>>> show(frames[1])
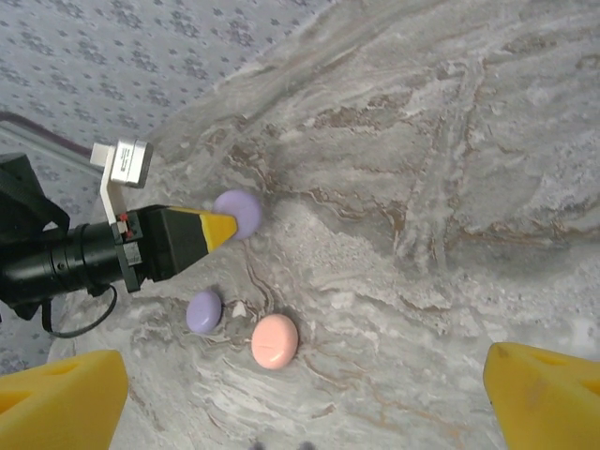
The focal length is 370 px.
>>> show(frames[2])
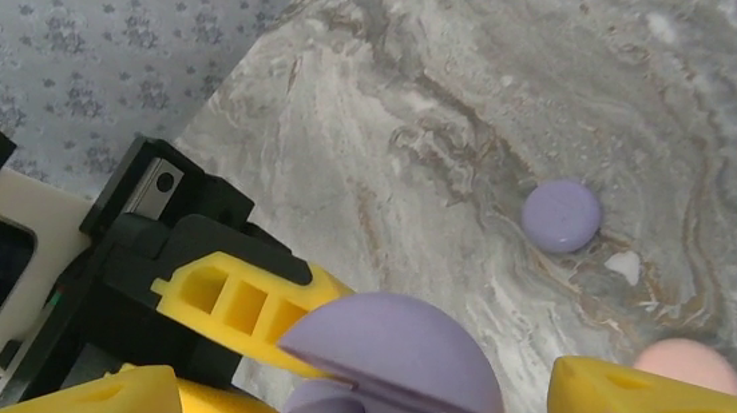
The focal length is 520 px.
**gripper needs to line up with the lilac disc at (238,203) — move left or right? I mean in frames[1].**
Left.

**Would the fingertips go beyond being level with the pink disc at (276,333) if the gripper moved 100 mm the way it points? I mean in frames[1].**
No.

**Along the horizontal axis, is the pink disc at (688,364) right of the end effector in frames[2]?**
Yes.

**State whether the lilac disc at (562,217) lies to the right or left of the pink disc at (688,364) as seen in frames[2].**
Left.

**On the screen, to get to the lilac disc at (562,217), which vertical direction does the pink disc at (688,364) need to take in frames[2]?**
Up.

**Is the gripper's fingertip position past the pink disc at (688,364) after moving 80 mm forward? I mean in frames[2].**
No.

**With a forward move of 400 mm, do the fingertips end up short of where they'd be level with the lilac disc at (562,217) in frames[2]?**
No.

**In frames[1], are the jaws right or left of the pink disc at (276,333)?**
Right.

